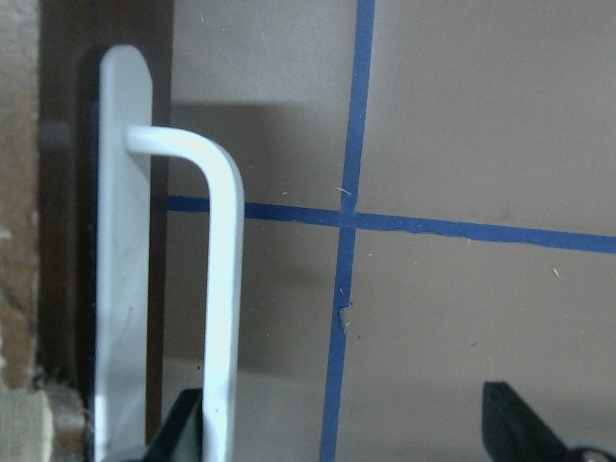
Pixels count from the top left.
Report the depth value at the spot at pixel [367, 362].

276 millimeters

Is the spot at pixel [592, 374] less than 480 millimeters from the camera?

Yes

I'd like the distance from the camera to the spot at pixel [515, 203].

257 millimeters

